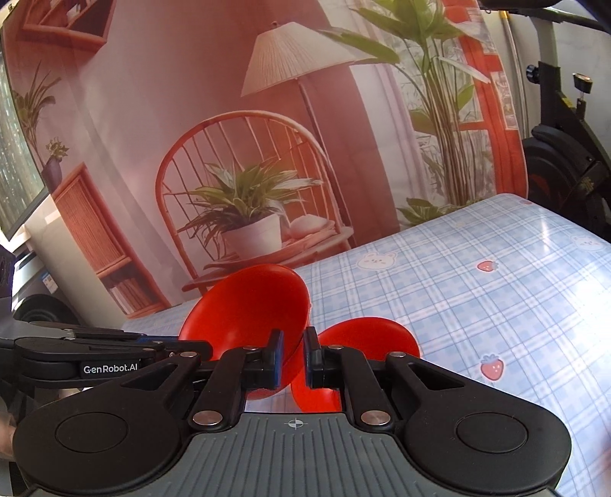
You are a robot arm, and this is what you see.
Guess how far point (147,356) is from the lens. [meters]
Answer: 0.148 m
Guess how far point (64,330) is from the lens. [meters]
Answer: 0.165 m
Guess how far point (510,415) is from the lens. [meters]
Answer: 0.046 m
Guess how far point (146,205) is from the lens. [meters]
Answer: 0.630 m
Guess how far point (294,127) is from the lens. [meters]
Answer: 0.542 m
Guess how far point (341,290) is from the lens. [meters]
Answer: 0.421 m
